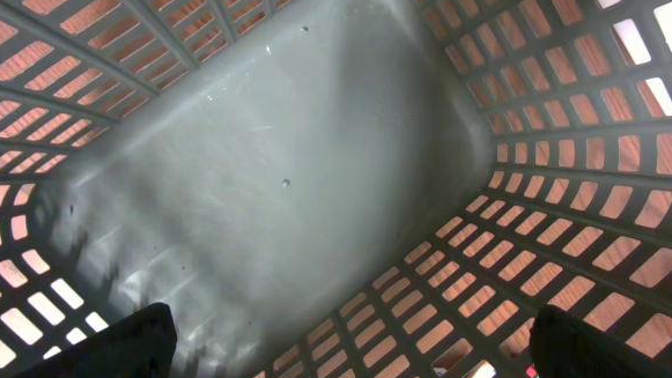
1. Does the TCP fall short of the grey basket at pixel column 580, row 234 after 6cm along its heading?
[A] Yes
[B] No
A
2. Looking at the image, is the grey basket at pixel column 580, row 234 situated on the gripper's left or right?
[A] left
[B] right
B
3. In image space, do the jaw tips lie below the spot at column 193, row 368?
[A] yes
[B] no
B
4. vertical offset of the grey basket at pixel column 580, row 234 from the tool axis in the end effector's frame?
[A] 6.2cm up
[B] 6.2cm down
B
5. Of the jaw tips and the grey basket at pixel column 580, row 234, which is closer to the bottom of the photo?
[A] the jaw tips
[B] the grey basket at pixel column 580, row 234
A
